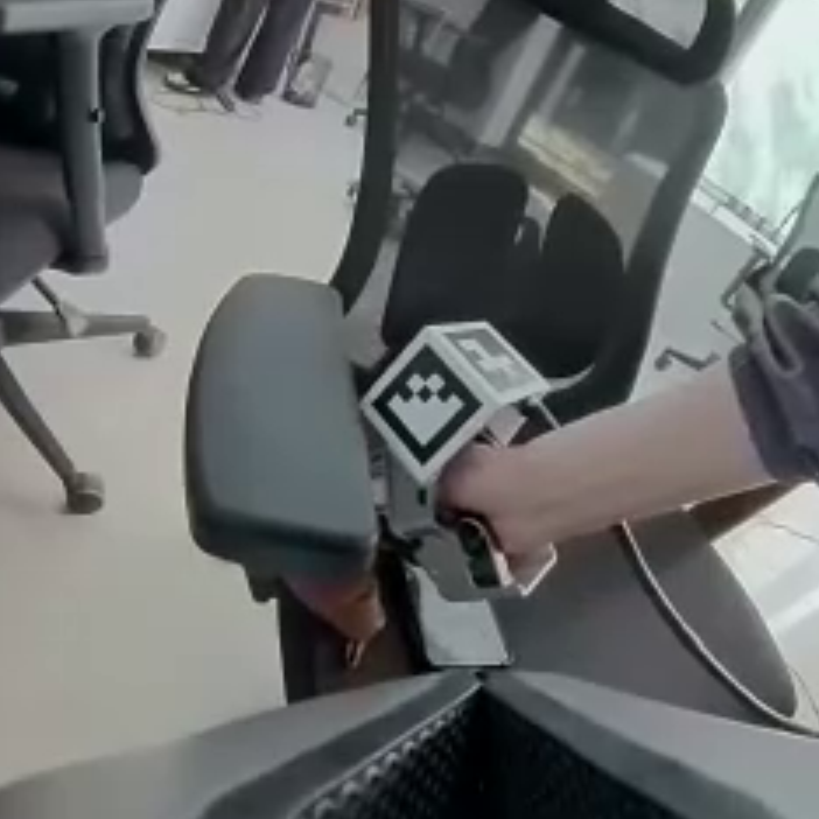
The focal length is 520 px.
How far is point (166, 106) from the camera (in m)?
1.894
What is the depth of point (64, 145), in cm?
43.1
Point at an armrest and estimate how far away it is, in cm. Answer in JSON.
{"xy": [278, 439], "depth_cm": 21.7}
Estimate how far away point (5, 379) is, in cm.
66.7
